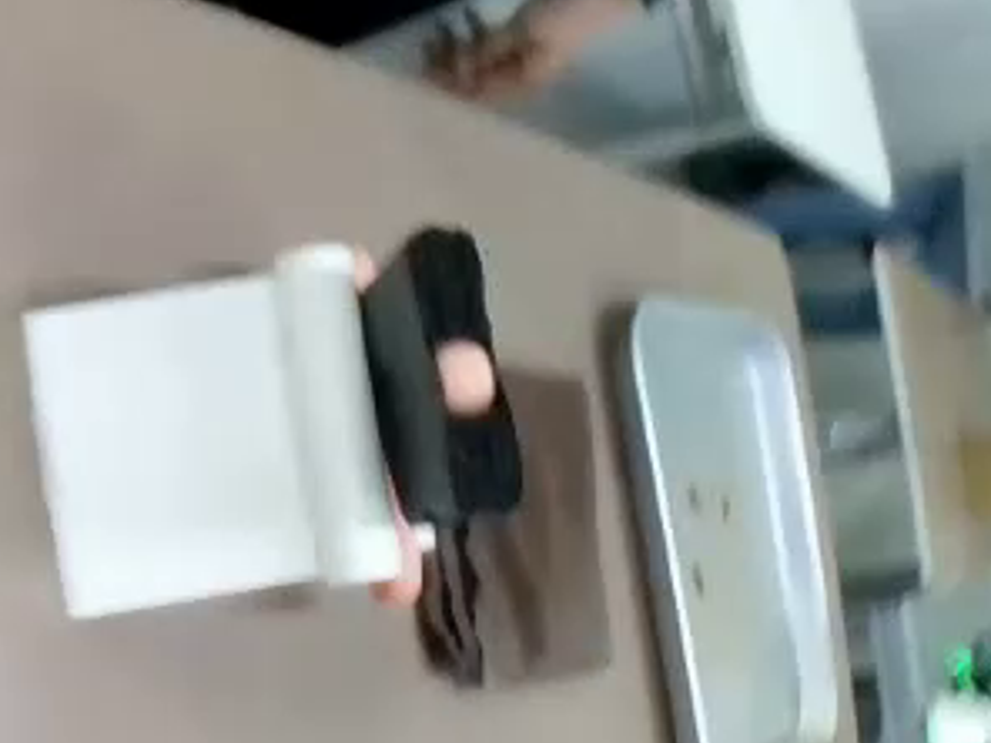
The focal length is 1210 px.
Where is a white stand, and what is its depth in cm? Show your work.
Location: (212, 463)
Edges: (186, 285), (234, 592)
Span in pixels = sqrt((234 - 186)**2 + (592 - 285)**2) = 311 px
True span ~ 10.3 cm
Depth = focal length * true span / span in pixels = 1210 * 10.3 / 311 = 40.1 cm
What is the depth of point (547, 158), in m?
0.725
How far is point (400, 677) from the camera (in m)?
0.529
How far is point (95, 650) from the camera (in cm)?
38.6
